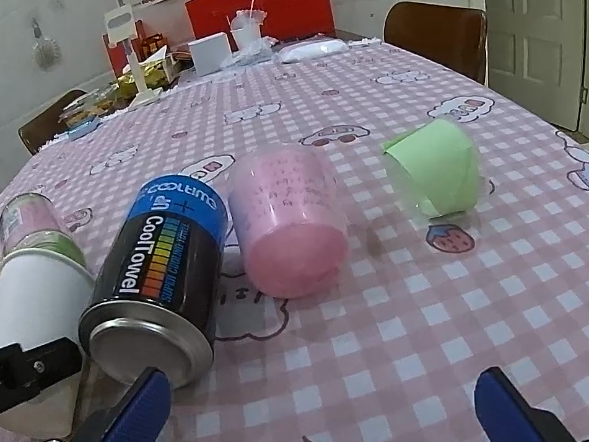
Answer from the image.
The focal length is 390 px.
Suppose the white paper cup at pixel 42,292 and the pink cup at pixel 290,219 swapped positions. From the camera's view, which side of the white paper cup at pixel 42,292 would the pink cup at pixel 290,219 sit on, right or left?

left

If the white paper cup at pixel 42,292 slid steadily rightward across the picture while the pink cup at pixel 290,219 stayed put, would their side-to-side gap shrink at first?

yes

